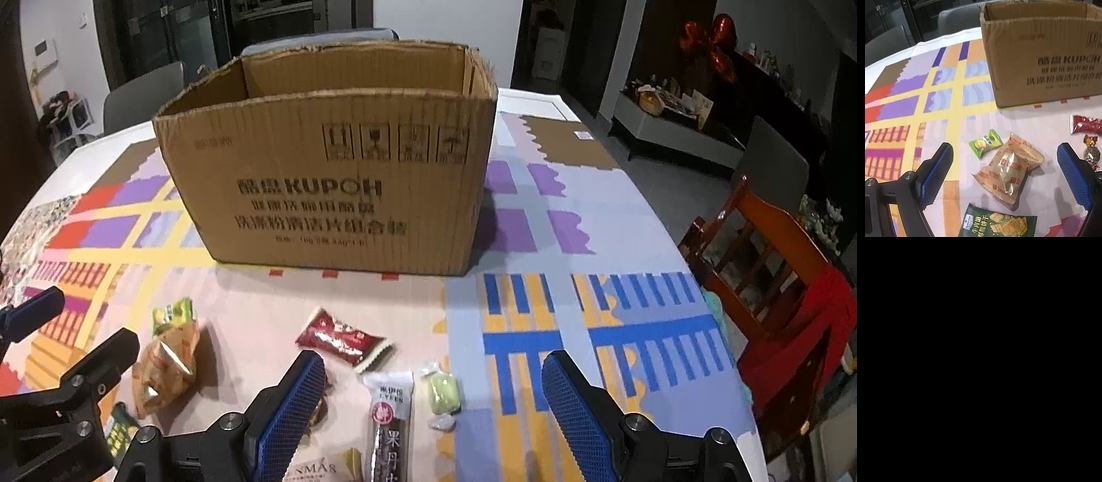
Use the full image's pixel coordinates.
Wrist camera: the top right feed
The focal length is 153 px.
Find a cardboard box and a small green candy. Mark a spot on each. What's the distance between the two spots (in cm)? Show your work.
Cardboard box: at (1054, 56), depth ≈ 19.4 cm
Small green candy: at (985, 143), depth ≈ 21.1 cm
Gap in the image plane ≈ 15.4 cm
Depth gap = 21.1 - 19.4 = 1.7 cm
Total distance = sqrt(gap in the image plane^2 + depth gap^2) = sqrt(15.4^2 + 1.7^2) = 15.5 cm
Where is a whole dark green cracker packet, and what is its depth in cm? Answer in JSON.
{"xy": [998, 228], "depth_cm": 13.2}
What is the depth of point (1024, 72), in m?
0.21
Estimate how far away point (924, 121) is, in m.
0.27
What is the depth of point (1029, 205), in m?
0.16
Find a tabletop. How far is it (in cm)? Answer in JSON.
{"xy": [890, 74], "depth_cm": 44.0}
